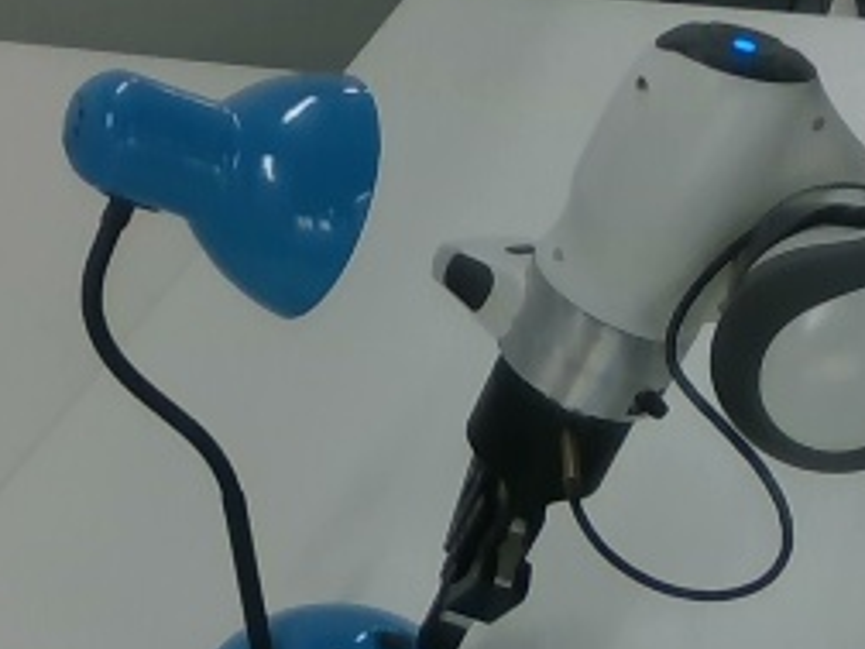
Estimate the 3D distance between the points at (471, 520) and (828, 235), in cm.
24.6
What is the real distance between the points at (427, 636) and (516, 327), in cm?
19.2
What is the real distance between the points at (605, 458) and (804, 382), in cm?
17.0
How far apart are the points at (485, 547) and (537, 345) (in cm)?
11.5
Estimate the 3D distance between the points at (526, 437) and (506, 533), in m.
0.05
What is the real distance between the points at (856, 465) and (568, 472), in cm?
16.4
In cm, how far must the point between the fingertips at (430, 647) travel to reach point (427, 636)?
1.6
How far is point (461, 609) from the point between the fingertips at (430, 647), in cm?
5.9
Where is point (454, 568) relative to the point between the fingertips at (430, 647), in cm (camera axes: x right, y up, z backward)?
1.2, 4.2, 4.8
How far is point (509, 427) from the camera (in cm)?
100.1
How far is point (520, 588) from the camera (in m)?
1.01
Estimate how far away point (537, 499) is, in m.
1.01
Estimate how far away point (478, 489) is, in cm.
106.2
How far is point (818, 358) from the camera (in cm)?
85.1
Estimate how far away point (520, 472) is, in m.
1.00
